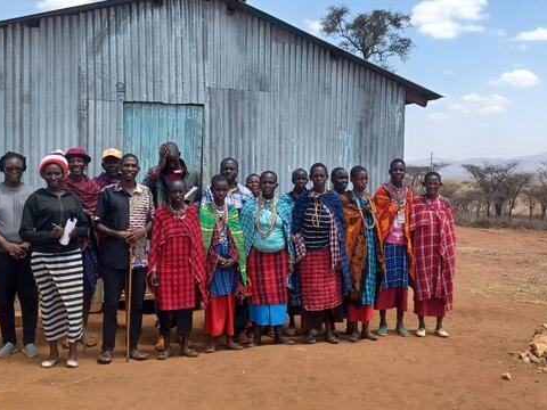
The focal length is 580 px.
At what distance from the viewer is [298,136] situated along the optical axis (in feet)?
24.2

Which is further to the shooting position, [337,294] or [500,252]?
[500,252]

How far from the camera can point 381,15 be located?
75.8 feet

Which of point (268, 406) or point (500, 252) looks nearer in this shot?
point (268, 406)

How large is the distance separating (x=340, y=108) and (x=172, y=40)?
7.33ft

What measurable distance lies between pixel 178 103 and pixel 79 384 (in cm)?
367

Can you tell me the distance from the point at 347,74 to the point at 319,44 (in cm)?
52

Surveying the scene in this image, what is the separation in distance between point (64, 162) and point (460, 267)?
29.0 feet

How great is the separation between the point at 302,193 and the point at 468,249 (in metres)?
10.1

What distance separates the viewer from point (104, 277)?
4.80 meters

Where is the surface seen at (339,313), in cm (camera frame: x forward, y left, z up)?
(565, -64, -106)

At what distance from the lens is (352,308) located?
5.66 metres

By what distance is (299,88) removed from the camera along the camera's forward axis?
24.1ft

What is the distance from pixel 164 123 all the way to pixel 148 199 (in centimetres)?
226

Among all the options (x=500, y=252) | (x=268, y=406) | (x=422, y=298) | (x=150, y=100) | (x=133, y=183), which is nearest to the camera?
(x=268, y=406)

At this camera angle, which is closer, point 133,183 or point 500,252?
point 133,183

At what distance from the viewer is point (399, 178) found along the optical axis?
5.59 m

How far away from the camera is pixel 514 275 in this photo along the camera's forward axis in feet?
34.9

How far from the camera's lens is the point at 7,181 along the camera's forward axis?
479cm

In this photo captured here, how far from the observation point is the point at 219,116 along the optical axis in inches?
279

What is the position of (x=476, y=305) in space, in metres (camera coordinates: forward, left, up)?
(7.84, -2.77, -1.37)

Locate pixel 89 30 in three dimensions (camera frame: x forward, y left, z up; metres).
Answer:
(6.66, 2.06, 1.97)

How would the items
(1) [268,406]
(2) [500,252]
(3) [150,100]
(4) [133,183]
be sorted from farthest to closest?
(2) [500,252] → (3) [150,100] → (4) [133,183] → (1) [268,406]
